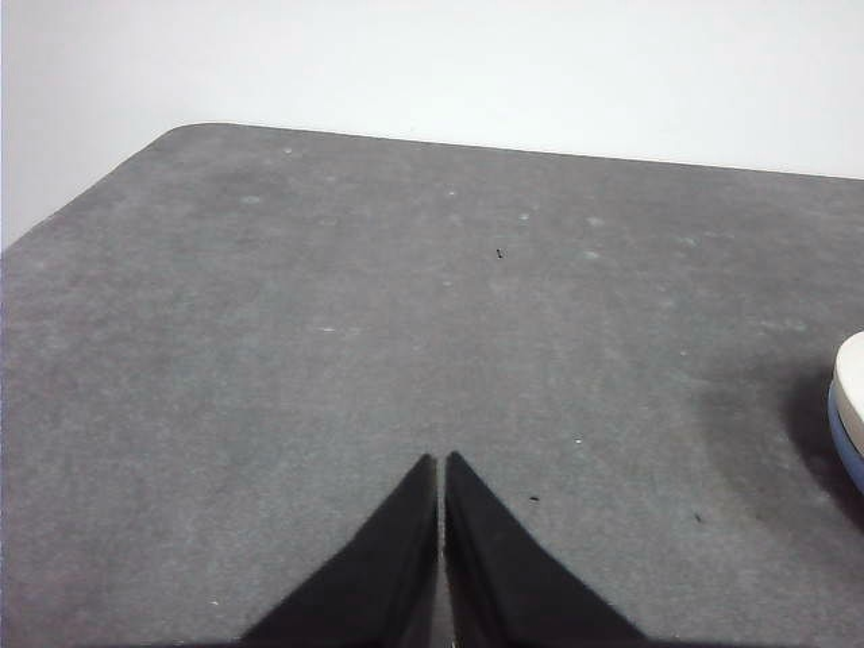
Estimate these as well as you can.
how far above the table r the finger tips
About 0.115 m.

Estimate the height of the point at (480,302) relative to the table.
About 0.000 m.

